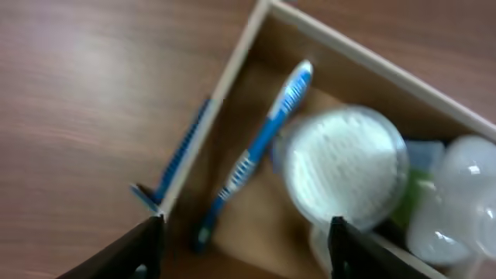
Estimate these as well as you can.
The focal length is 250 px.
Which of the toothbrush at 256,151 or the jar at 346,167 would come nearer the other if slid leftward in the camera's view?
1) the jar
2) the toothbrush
1
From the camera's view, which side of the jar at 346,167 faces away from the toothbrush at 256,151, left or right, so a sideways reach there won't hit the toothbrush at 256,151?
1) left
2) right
2
